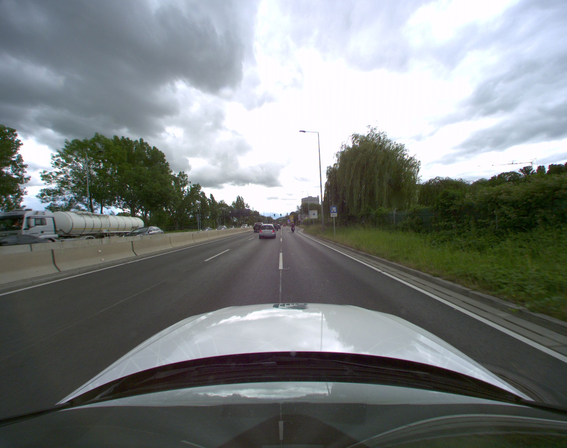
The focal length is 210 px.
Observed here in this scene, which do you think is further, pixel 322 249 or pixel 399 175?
pixel 399 175

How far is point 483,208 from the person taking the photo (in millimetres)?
8760

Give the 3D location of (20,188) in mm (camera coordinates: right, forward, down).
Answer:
(-32206, 25624, -4081)

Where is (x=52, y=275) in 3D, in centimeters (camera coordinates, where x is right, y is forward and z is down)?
(-701, 634, 157)

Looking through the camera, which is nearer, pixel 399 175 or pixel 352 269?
pixel 352 269

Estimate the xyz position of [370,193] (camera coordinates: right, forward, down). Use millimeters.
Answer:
(9528, 24205, -3253)

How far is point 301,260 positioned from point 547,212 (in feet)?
26.2

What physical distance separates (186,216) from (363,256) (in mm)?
72949

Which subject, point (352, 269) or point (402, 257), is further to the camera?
point (402, 257)

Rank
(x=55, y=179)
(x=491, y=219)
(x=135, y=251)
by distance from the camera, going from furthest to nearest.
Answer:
(x=55, y=179), (x=135, y=251), (x=491, y=219)

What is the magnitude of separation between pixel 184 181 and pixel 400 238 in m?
69.0

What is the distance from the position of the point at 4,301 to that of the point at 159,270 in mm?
3228

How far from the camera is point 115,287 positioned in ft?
17.9

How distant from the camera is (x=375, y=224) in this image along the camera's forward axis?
1930cm

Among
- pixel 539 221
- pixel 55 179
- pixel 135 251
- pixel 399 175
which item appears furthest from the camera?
pixel 55 179

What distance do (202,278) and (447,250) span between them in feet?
25.1

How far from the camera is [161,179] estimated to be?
39.2 m

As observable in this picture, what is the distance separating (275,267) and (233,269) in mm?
1410

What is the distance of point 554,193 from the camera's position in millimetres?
6409

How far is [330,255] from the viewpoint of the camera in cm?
1028

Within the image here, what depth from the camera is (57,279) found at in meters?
6.23

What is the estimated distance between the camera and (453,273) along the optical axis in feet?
16.5

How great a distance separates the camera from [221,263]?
8495 millimetres
